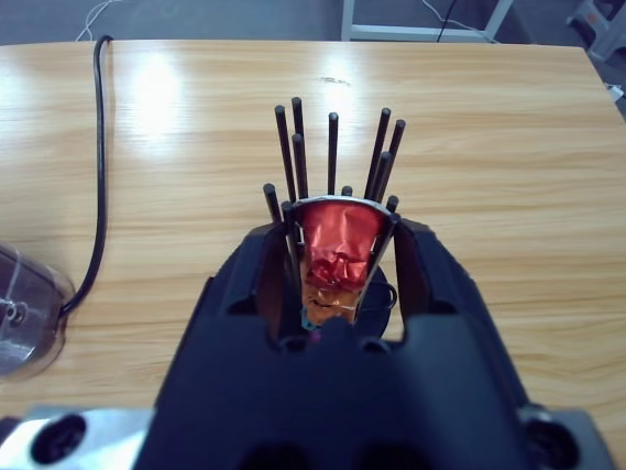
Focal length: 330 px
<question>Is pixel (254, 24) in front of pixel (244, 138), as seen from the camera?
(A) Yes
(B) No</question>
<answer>(B) No</answer>
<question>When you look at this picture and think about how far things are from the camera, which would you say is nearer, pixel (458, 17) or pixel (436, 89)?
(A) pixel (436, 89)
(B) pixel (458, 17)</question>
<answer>(A) pixel (436, 89)</answer>
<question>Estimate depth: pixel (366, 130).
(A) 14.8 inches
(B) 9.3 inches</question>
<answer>(A) 14.8 inches</answer>
